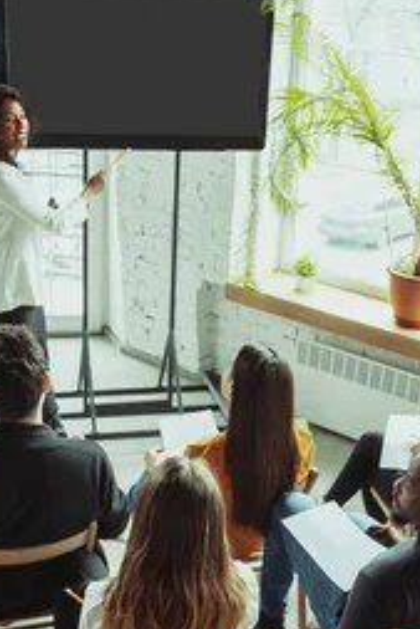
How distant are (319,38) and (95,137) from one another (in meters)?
1.53

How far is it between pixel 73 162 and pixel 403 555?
13.1 feet

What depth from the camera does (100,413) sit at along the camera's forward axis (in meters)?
5.05

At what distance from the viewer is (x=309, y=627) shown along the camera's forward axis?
3.12m

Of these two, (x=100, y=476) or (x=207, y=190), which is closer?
(x=100, y=476)

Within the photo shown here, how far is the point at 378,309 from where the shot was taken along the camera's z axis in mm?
5150

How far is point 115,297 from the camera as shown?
6.16m

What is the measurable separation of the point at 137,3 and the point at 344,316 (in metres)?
1.71

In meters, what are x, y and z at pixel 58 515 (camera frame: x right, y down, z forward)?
(-0.40, 0.54, 2.77)

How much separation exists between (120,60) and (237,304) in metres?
1.62

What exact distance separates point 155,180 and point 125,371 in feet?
3.52

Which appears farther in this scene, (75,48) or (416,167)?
(416,167)

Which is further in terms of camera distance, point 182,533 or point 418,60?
point 418,60

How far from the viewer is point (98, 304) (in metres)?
6.30

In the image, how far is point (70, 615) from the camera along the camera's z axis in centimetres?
293

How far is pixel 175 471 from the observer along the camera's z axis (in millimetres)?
2313

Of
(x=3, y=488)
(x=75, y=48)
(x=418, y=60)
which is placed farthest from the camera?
(x=418, y=60)

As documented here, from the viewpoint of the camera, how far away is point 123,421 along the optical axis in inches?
203

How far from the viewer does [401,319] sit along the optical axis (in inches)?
193

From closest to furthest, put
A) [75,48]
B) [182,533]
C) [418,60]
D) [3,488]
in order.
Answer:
[182,533] < [3,488] < [75,48] < [418,60]

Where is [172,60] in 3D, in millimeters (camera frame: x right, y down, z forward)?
(-145, -1030, 4394)

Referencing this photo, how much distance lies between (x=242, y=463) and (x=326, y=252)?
8.58 feet

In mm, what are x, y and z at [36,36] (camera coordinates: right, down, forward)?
(-662, -1063, 4194)
